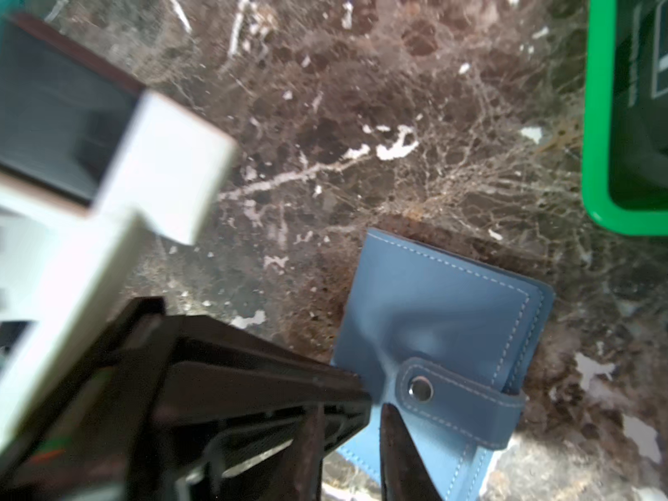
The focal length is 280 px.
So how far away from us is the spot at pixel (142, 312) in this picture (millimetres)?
About 129 mm.
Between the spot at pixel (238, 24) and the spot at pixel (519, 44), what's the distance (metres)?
About 0.175 m.
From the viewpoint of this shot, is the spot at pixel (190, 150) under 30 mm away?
No.
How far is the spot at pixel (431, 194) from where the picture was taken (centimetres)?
About 13.0 cm.
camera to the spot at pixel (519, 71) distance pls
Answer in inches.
About 4.5 in.
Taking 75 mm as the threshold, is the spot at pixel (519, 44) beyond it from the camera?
Yes.
